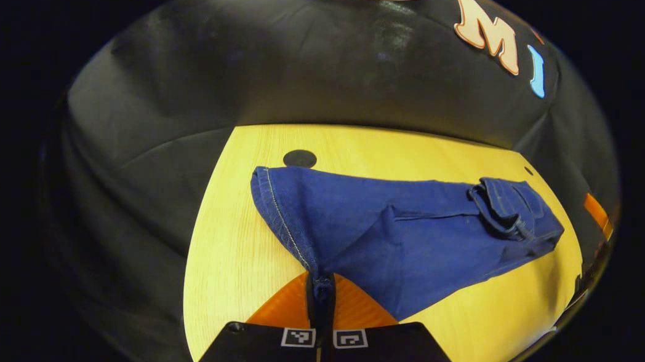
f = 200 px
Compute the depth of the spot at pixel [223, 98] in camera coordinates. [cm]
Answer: 32.3 cm, roughly.
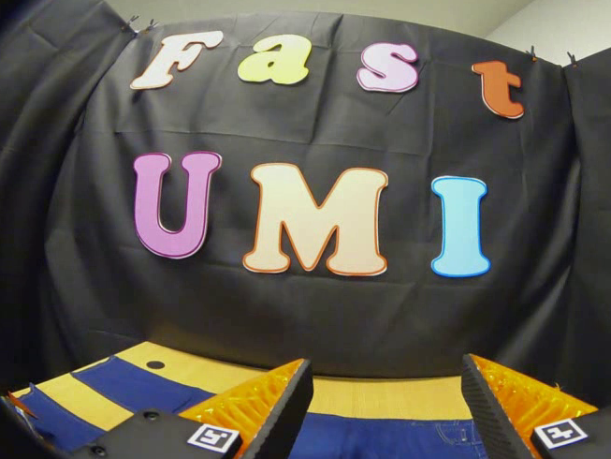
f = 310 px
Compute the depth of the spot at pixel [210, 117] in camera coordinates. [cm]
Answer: 80.4 cm, roughly.
